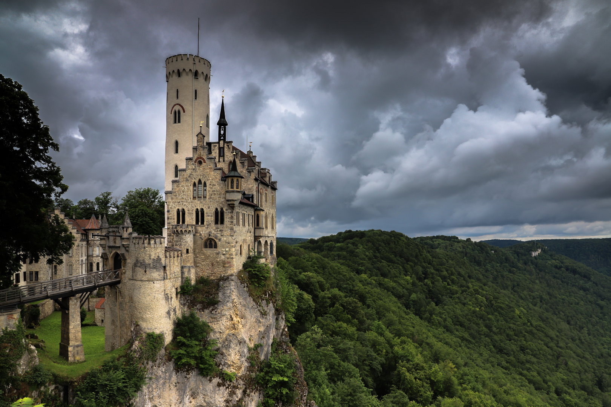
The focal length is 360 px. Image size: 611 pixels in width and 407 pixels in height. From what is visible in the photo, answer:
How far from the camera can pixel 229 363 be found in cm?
3606

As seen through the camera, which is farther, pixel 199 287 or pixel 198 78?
pixel 198 78

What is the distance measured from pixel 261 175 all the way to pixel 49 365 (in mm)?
32880

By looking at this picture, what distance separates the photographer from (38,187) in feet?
90.1

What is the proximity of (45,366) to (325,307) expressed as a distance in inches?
2210

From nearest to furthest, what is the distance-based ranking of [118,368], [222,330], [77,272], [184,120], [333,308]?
[118,368] < [222,330] < [184,120] < [77,272] < [333,308]

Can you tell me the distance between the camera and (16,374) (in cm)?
2441

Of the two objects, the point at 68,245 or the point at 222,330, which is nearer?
the point at 68,245

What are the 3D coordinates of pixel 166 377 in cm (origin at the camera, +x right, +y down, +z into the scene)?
(-1242, 1547, 3234)

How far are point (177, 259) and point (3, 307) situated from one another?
44.9 ft

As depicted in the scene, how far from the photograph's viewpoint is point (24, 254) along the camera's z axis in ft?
93.1

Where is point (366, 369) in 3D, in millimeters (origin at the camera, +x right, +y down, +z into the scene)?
(10524, 28704, 62719)

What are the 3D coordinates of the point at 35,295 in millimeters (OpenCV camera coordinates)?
(-20948, 7148, 28141)

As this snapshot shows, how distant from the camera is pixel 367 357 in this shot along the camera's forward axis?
64.7 m

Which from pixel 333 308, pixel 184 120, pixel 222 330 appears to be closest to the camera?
pixel 222 330

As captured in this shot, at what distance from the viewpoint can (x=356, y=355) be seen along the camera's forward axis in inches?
2443

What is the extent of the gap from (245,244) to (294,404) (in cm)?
1880

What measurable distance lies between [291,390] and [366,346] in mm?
31788

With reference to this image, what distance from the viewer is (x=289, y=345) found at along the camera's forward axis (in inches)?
1918

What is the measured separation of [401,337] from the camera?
79625 millimetres

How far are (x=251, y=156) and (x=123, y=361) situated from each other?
31.8 metres

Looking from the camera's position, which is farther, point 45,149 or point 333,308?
point 333,308

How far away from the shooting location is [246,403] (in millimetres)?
35844
